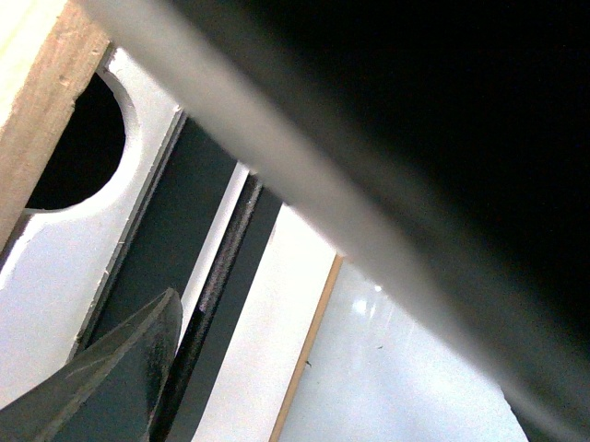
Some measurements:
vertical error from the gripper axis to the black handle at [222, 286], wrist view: Up by 0.5 inches.
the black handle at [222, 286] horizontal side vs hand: Left.
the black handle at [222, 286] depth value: 3.5 inches.
